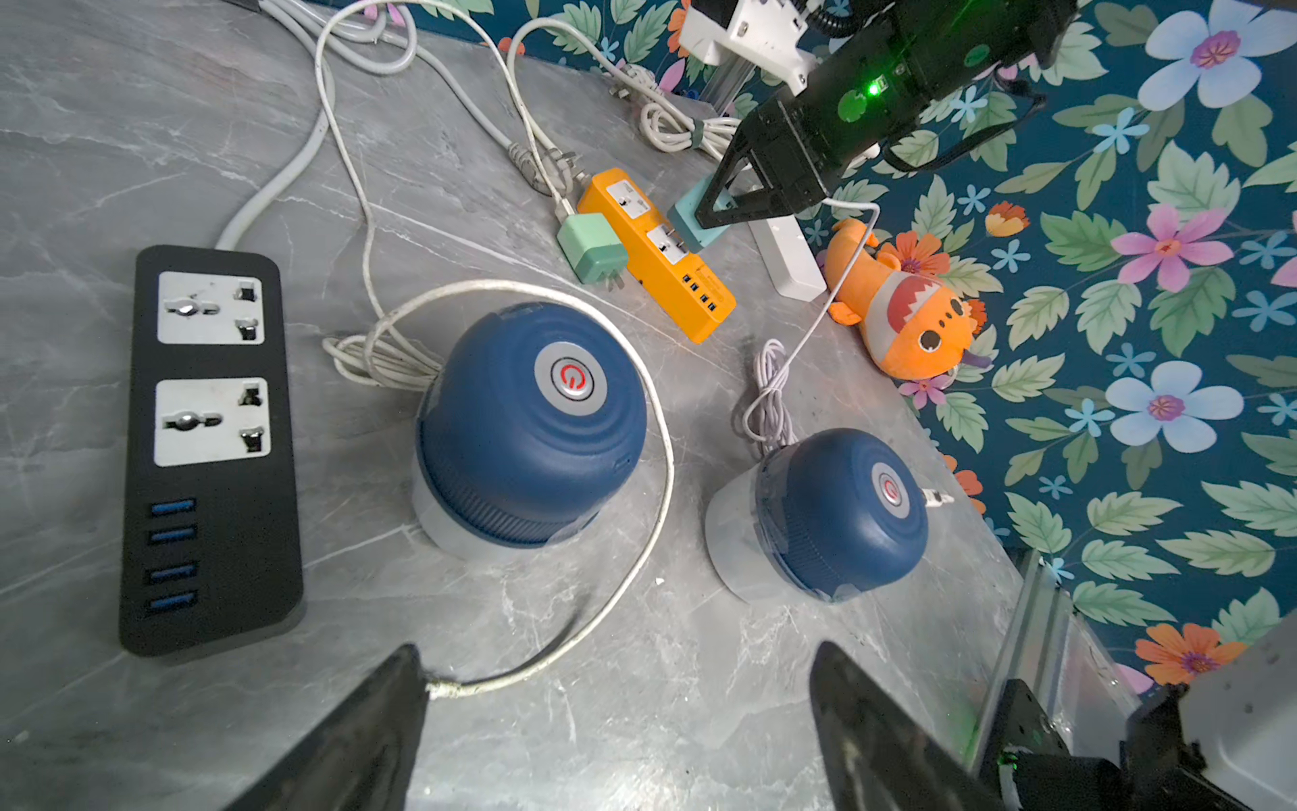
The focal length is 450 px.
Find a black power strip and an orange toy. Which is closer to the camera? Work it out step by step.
Black power strip: pixel (209, 533), depth ≈ 16.3 cm
Orange toy: pixel (916, 322), depth ≈ 51.1 cm
Comparison: 16.3 < 51.1
Closer to the camera: black power strip
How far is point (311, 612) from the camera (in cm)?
19.1
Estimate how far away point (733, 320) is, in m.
0.45
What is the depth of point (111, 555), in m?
0.17
